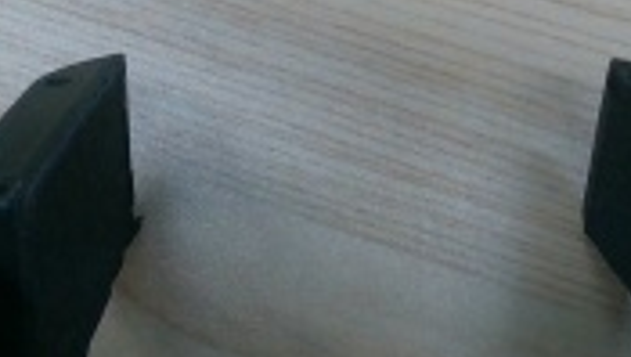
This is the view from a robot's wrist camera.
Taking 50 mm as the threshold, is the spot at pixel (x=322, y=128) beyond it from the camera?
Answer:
Yes
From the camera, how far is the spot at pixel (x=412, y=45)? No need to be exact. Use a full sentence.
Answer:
The spot at pixel (x=412, y=45) sits 118 mm from the camera.
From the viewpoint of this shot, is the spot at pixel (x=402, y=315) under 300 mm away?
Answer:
Yes
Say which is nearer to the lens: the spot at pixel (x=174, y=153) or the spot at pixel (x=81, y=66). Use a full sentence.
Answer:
Of the spot at pixel (x=174, y=153) and the spot at pixel (x=81, y=66), the shallower in depth is the spot at pixel (x=81, y=66).
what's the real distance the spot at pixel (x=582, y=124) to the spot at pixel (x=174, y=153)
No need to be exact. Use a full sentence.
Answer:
The 3D distance between the spot at pixel (x=582, y=124) and the spot at pixel (x=174, y=153) comes to 58 mm.
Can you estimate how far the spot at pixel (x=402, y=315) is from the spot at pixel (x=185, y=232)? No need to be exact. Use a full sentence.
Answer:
Going straight from the spot at pixel (x=185, y=232) to the spot at pixel (x=402, y=315) covers 30 mm.
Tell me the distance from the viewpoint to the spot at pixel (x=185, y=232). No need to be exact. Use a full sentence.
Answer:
The estimated depth of the spot at pixel (x=185, y=232) from the camera is 106 mm.
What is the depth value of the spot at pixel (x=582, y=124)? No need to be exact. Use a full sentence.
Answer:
From the lens, the spot at pixel (x=582, y=124) is about 114 mm away.
